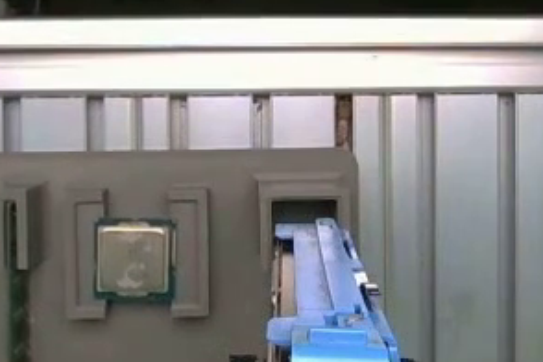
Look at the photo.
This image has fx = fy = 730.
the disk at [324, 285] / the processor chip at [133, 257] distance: 15.9 cm
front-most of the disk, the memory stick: the disk
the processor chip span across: 3.5 cm
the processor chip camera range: 32.9 cm
